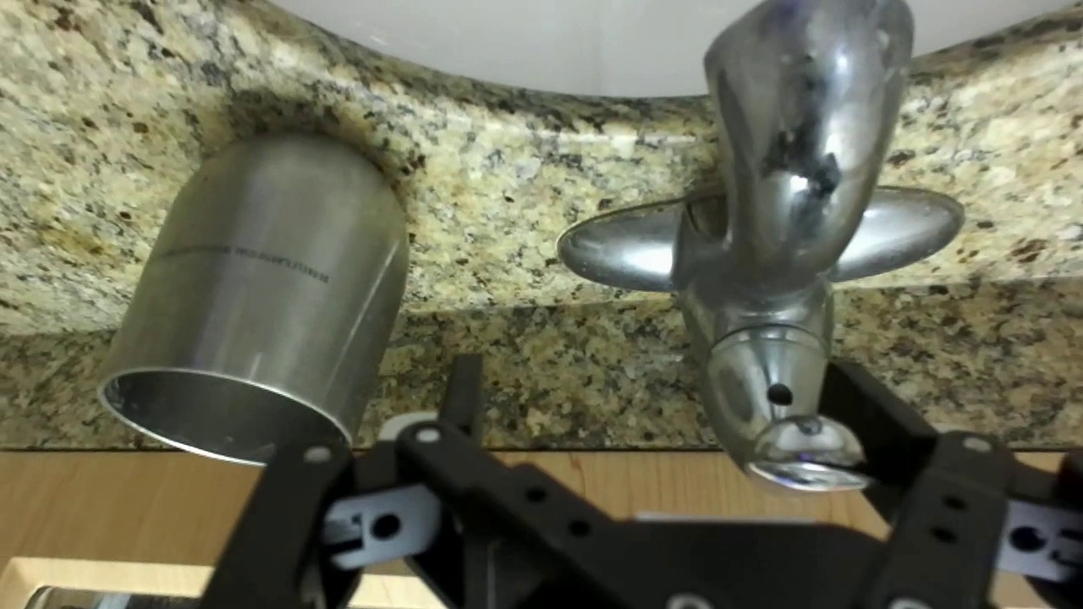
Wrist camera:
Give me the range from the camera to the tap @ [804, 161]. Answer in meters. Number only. 0.133
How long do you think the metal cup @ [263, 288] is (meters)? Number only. 0.125
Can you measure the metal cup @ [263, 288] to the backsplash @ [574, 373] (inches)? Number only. 5.9
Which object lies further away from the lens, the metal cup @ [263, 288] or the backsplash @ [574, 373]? backsplash
